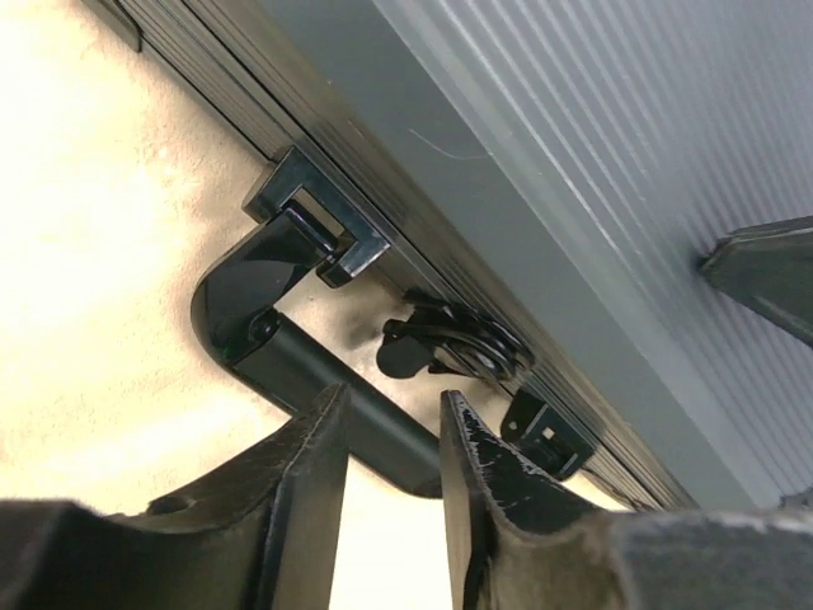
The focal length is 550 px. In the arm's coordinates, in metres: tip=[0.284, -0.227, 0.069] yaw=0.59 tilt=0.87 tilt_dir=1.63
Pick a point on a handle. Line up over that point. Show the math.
Handle: pixel (282, 350)
Where the gripper would land: (339, 369)
Error right in the image ≈ -0.019 m
Error up in the image ≈ 0.009 m
Image right, in the arm's axes = (cos(yaw), sin(yaw)) = (cos(0.59), sin(0.59)) = (0.831, 0.556)
Image up, in the arm's axes = (-sin(yaw), cos(yaw)) = (-0.556, 0.831)
Move = error right · image right + error up · image up = -0.019 · (0.831, 0.556) + 0.009 · (-0.556, 0.831) = (-0.021, -0.003) m
Goal = tip + move = (0.284, -0.227) + (-0.021, -0.003) = (0.263, -0.230) m
Distance to move = √((-0.021)² + (-0.003)²) = 0.021 m
Lined up already (within 0.02 m)? 0.021 ≥ 0.02, so no
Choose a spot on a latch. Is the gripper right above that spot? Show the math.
Latch: pixel (322, 223)
Where the gripper would land: (339, 369)
Error right in the image ≈ -0.014 m
Error up in the image ≈ 0.047 m
Image right, in the arm's axes = (cos(yaw), sin(yaw)) = (cos(0.59), sin(0.59)) = (0.831, 0.556)
Image up, in the arm's axes = (-sin(yaw), cos(yaw)) = (-0.556, 0.831)
Move = error right · image right + error up · image up = -0.014 · (0.831, 0.556) + 0.047 · (-0.556, 0.831) = (-0.038, 0.031) m
Goal = tip + move = (0.284, -0.227) + (-0.038, 0.031) = (0.246, -0.196) m
Distance to move = √((-0.038)² + 0.031²) = 0.049 m
Lined up (within 0.02 m)? 0.049 ≥ 0.02, so no
